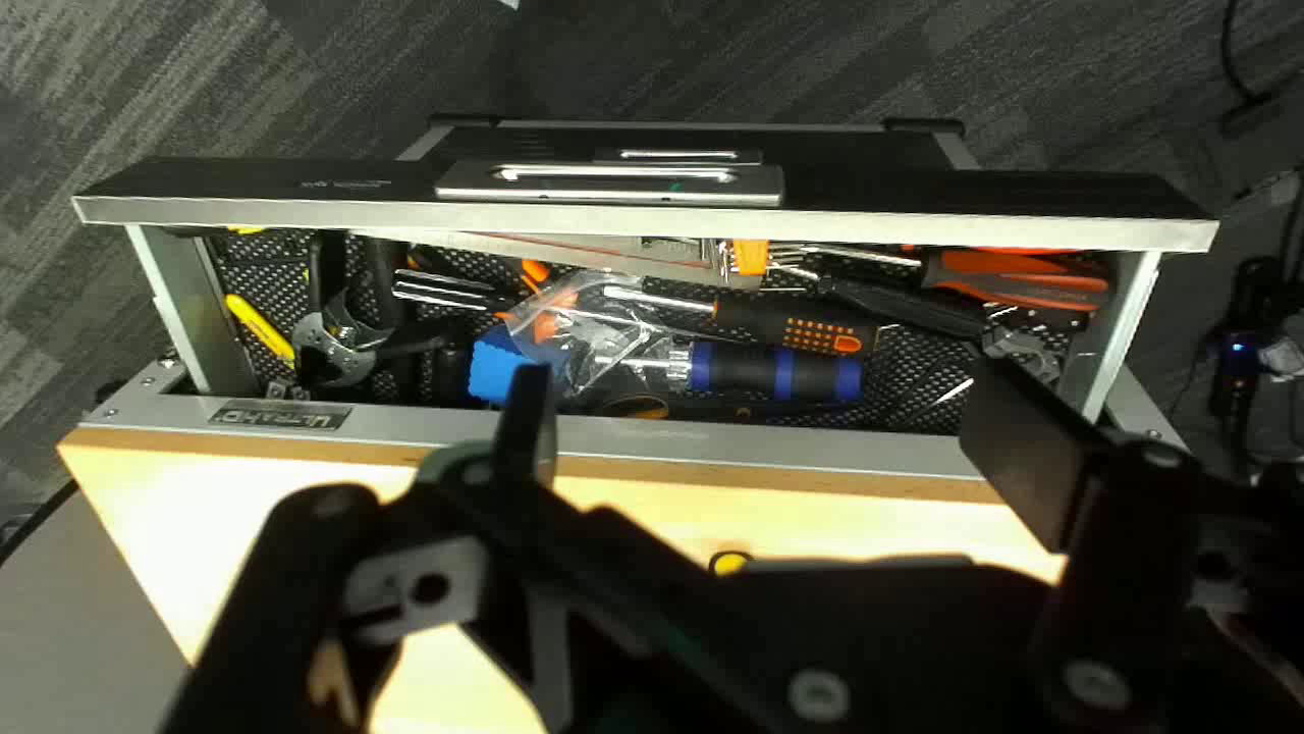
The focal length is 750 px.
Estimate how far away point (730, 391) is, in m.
0.559
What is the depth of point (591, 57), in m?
1.252
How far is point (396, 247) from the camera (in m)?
0.509
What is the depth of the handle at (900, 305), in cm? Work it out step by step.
Real span: about 11.4 cm
Edge pixels: (816, 285), (984, 326)
Span in the image = sqrt((984 - 816)^2 + (326 - 285)^2) = 173 px
Depth = focal length * real span / span in the image = 750 * 11.4 / 173 = 49.4 cm
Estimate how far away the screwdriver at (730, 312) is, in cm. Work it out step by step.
Real span: about 19.2 cm
Edge pixels: (603, 291), (875, 336)
Span in the image = sqrt((875 - 603)^2 + (336 - 291)^2) = 276 px
Depth = focal length * real span / span in the image = 750 * 19.2 / 276 = 52.2 cm
